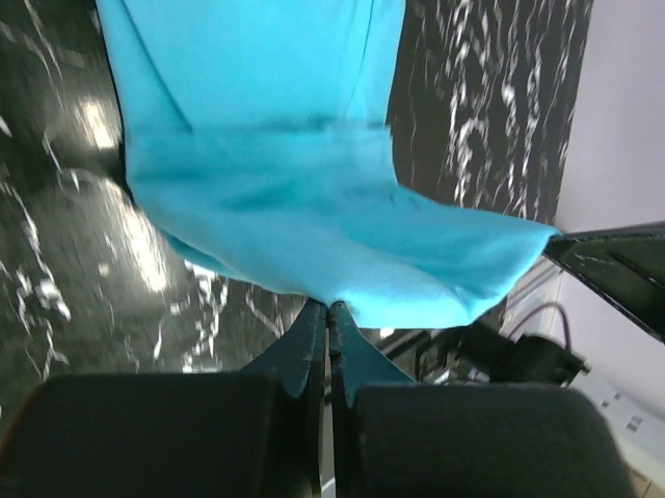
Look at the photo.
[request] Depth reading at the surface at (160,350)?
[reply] About 29.7 centimeters.
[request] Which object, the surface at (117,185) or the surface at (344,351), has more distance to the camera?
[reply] The surface at (117,185).
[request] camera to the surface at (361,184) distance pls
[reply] About 32.3 centimeters.
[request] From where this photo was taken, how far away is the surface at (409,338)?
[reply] About 51.7 centimeters.
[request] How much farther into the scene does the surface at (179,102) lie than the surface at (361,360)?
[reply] About 15.3 centimeters.
